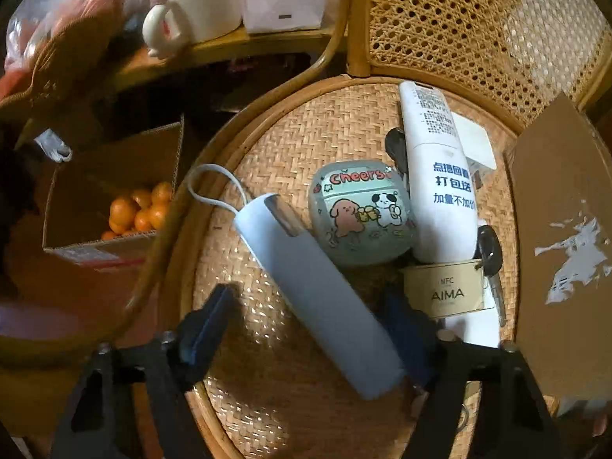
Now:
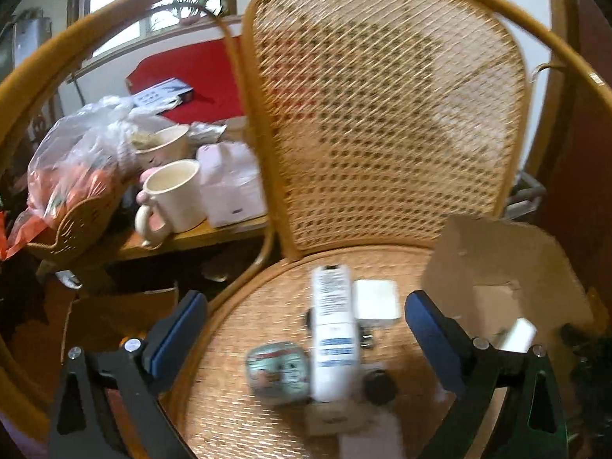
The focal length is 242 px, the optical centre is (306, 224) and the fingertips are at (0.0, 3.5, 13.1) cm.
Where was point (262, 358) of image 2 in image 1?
[341, 181]
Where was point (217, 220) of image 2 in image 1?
[256, 25]
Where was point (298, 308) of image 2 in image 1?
[374, 127]
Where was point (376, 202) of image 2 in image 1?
[467, 42]
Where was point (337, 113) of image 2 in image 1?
out of view
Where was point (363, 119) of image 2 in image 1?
out of view
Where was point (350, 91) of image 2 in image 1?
out of view
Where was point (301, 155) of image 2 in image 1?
out of view
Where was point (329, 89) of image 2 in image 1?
out of view
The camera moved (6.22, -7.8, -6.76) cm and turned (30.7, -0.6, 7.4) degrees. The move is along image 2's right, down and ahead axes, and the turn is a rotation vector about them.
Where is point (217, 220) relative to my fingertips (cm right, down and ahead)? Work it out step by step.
Match in image 1: (256, 25)
Lens distortion: too large to triangulate
Depth ≈ 35.6 cm
Right of the camera ≈ -13.7 cm
Down from the camera ≈ -0.6 cm
From the fingertips = (right, down, depth) - fingertips = (-13.7, -0.6, 35.6) - (0.0, 3.5, 13.1) = (-13.7, -4.1, 22.5) cm
Is that point where the fingertips would close? no
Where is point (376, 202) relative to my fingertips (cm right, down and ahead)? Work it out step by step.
Match in image 1: (467, 42)
Lens distortion: too large to triangulate
Depth ≈ 30.8 cm
Right of the camera ≈ 9.2 cm
Down from the camera ≈ -2.8 cm
From the fingertips = (right, down, depth) - fingertips = (9.2, -2.8, 30.8) - (0.0, 3.5, 13.1) = (9.2, -6.3, 17.7) cm
Is that point where the fingertips would close? no
